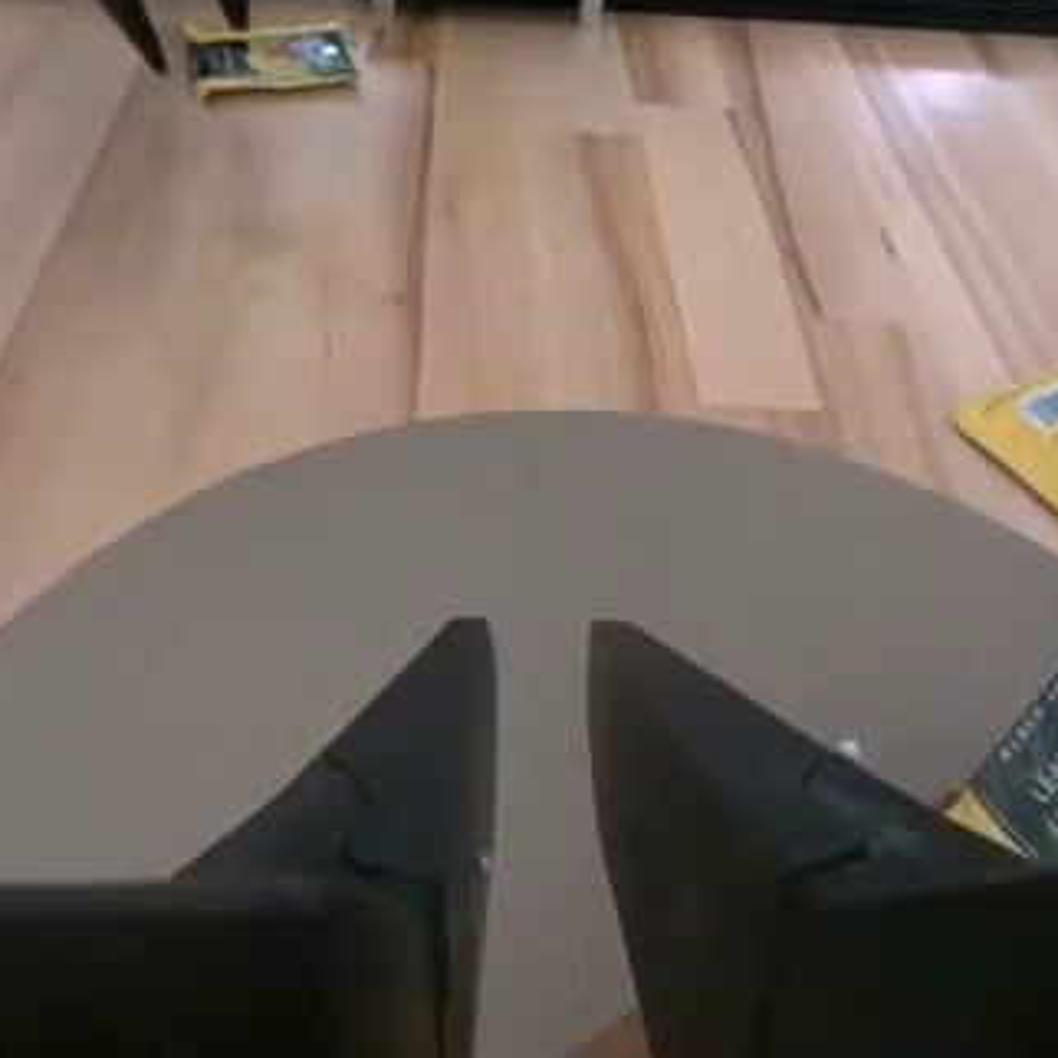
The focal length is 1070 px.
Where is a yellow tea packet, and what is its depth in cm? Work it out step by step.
Pixel: (267, 60)
Endpoints: (187, 63), (345, 49)
Apparent span = sqrt((345 - 187)^2 + (63 - 49)^2) = 159 px
Actual span: about 7.5 cm
Depth = focal length * actual span / apparent span = 1070 * 7.5 / 159 = 50.5 cm
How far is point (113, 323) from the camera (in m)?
0.368
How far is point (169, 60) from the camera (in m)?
0.503
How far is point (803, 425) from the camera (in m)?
0.349
